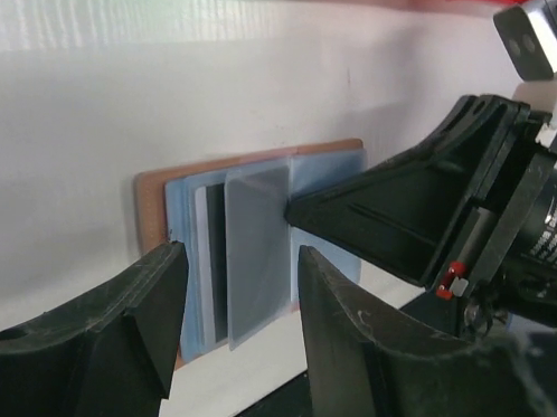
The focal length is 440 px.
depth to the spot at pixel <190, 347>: 22.4 centimetres
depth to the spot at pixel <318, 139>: 26.5 centimetres
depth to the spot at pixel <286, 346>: 28.8 centimetres
